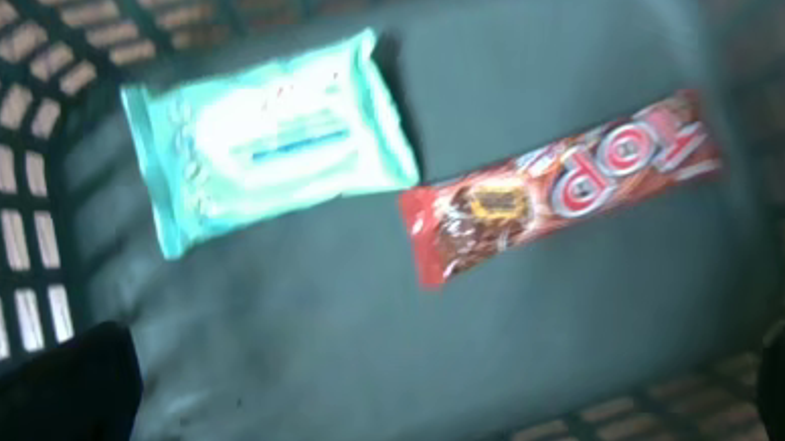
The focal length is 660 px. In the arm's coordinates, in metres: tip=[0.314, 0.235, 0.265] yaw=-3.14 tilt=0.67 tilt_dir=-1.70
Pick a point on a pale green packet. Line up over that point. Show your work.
Pale green packet: at (266, 140)
Where the gripper would land: (388, 295)
Offset right in the picture ≈ -0.063 m
Offset up in the picture ≈ 0.074 m
Picture right, in the arm's axes = (cos(yaw), sin(yaw)) = (cos(-3.14), sin(-3.14)) = (-1.000, -0.002)
Picture up, in the arm's axes = (-sin(yaw), cos(yaw)) = (0.002, -1.000)
Move = offset right · picture right + offset up · picture up = -0.063 · (-1.000, -0.002) + 0.074 · (0.002, -1.000) = (0.063, -0.074) m
Target = tip + move = (0.314, 0.235) + (0.063, -0.074) = (0.377, 0.161) m
Distance to move = √(0.063² + (-0.074)²) = 0.097 m
Lined up before moving (within 0.02 m)? 0.097 ≥ 0.02, so no
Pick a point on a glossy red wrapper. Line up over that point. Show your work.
Glossy red wrapper: at (612, 166)
Where the gripper would land: (388, 295)
Offset right in the picture ≈ 0.114 m
Offset up in the picture ≈ 0.068 m
Picture right, in the arm's axes = (cos(yaw), sin(yaw)) = (cos(-3.14), sin(-3.14)) = (-1.000, -0.002)
Picture up, in the arm's axes = (-sin(yaw), cos(yaw)) = (0.002, -1.000)
Move = offset right · picture right + offset up · picture up = 0.114 · (-1.000, -0.002) + 0.068 · (0.002, -1.000) = (-0.114, -0.068) m
Target = tip + move = (0.314, 0.235) + (-0.114, -0.068) = (0.200, 0.167) m
Distance to move = √((-0.114)² + (-0.068)²) = 0.133 m
Lined up before moving (within 0.02 m)? 0.133 ≥ 0.02, so no
